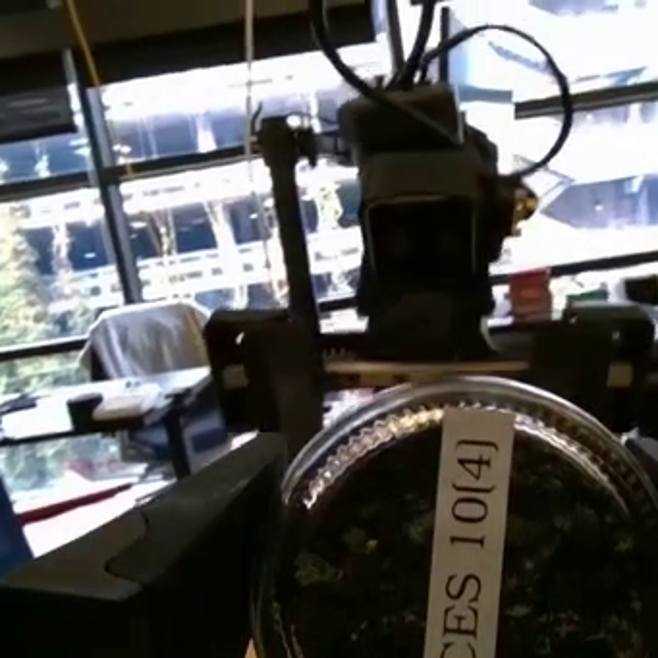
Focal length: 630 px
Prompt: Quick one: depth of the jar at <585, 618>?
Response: ~7.9 cm

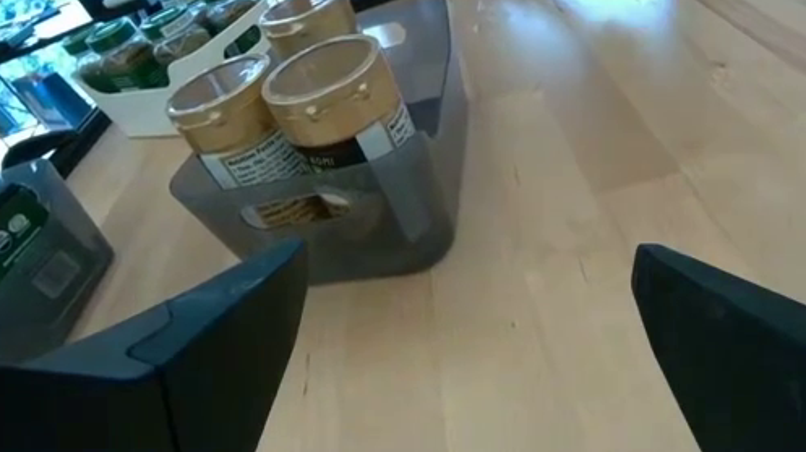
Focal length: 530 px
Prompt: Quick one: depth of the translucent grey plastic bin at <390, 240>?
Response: ~26.4 cm

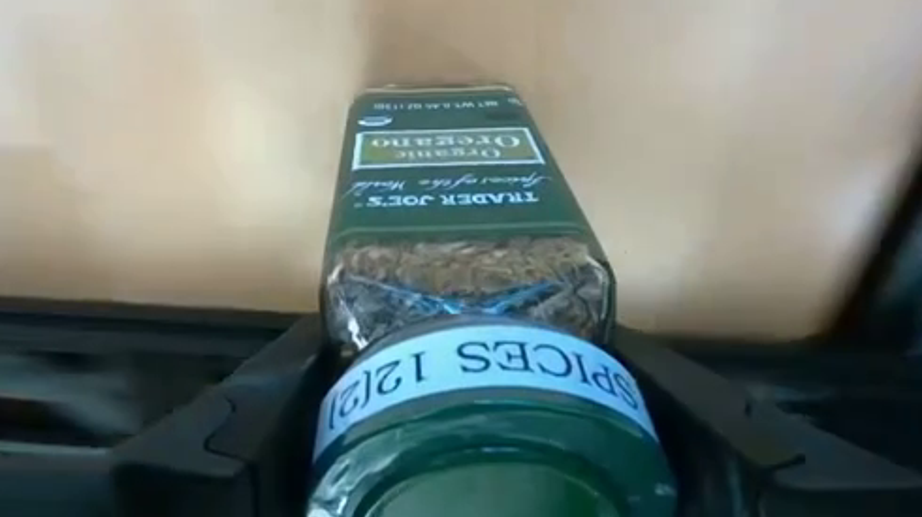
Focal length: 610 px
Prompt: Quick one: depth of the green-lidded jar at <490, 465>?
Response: ~6.6 cm

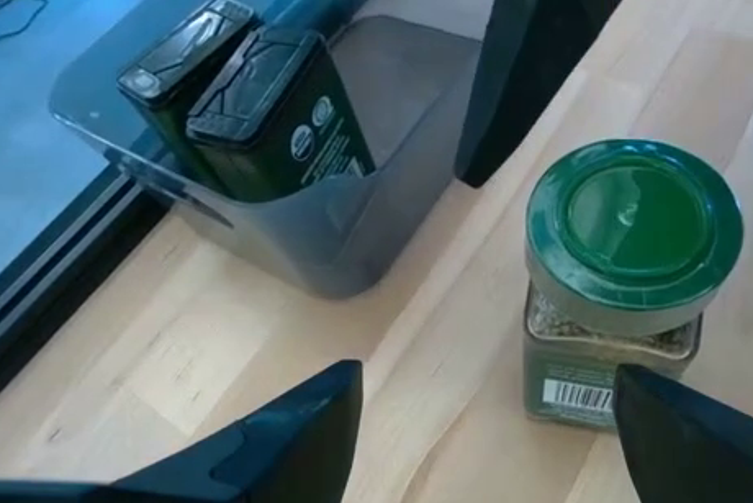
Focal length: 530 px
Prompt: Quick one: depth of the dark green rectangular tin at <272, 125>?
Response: ~18.4 cm

